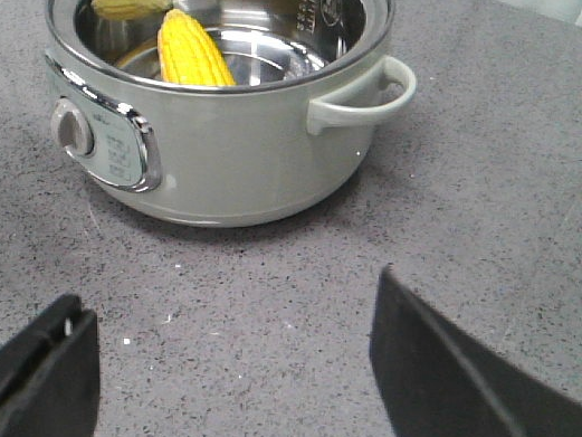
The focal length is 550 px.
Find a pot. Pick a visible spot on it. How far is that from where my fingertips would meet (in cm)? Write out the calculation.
Where the fingertips would meet: pixel (235, 330), depth ~ 11.7 cm
Pot: pixel (295, 10), depth ~ 46.3 cm
Ahead = object depth - fingertip depth = 46.3 - 11.7 = 34.6 cm
Right of the fingertips ~ 6.0 cm
Down from the fingertips ~ -17.3 cm
Straight-line distance = sqrt(ahead**2 + right**2 + down**2) = sqrt(34.6**2 + 6.0**2 + (-17.3)**2) = 39.1 cm
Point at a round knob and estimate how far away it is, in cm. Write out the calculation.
Position in the image: (72, 131)
Opposite edges: (53, 112), (92, 150)
Size in pixels = sqrt((92 - 53)**2 + (150 - 112)**2) = 54 px
Physical size ~ 3.4 cm
Depth = focal length * physical size / size in pixels = 550 * 3.4 / 54 = 34.6 cm
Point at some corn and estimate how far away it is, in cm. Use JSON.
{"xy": [126, 5], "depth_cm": 44.6}
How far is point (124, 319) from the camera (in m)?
0.354
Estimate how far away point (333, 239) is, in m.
0.400
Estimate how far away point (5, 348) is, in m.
0.090
